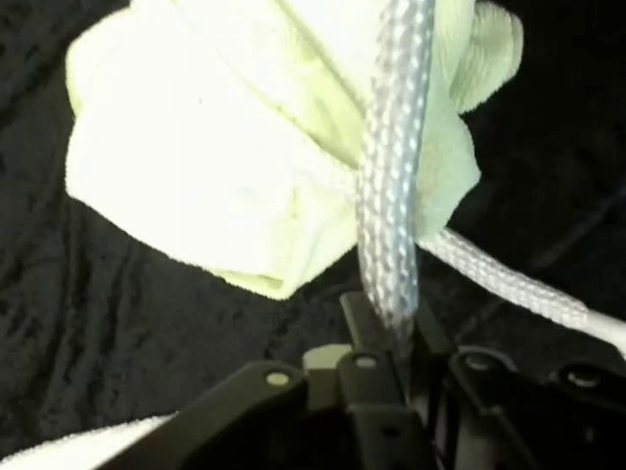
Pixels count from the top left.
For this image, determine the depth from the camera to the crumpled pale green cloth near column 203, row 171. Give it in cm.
27.0

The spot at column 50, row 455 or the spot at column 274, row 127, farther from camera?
spot at column 50, row 455

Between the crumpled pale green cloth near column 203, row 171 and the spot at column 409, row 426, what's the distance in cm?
19.1

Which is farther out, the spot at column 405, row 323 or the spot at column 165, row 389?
spot at column 165, row 389

